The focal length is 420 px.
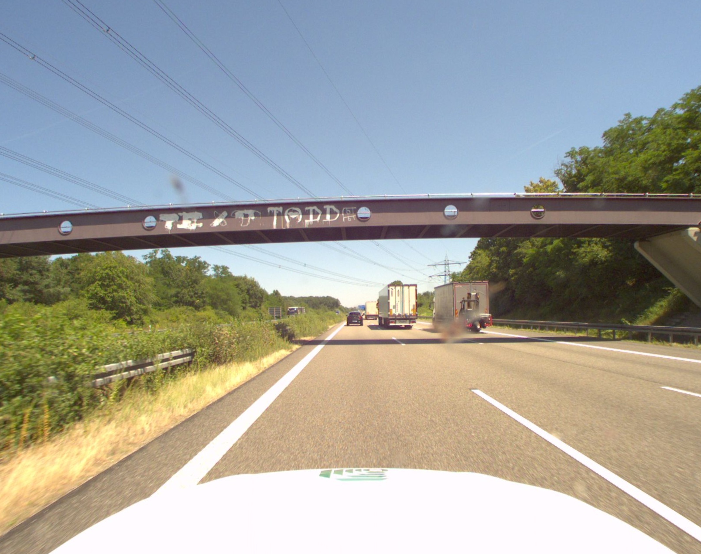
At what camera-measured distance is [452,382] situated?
9069 mm

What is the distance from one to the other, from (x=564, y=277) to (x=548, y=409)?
105 ft

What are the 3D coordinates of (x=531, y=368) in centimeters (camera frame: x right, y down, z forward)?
(479, 240, 1106)

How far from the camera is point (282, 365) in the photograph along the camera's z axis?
41.1 ft

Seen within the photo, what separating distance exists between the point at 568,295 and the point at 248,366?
105 feet

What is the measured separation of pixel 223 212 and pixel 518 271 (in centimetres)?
3499

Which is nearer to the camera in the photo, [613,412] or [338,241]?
[613,412]

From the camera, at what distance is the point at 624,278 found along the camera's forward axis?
3089 centimetres

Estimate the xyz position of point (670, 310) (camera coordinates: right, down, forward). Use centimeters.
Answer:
(1825, 194, 2413)

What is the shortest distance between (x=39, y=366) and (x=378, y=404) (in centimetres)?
476

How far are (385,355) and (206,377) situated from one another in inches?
313

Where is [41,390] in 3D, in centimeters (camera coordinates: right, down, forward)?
(-401, 145, 537)

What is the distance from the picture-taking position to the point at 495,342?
67.4 feet

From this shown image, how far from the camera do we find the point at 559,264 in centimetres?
3911

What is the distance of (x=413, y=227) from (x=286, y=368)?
11.0 meters

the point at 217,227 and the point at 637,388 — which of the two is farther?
the point at 217,227

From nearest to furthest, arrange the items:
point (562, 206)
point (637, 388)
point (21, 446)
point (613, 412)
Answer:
point (21, 446), point (613, 412), point (637, 388), point (562, 206)

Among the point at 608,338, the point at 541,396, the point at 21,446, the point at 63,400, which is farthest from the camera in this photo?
the point at 608,338

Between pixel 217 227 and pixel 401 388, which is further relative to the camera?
pixel 217 227

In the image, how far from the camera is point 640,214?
64.2ft

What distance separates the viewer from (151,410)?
20.4 feet

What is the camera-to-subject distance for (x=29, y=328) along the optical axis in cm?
553

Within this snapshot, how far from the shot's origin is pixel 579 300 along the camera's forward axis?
113ft
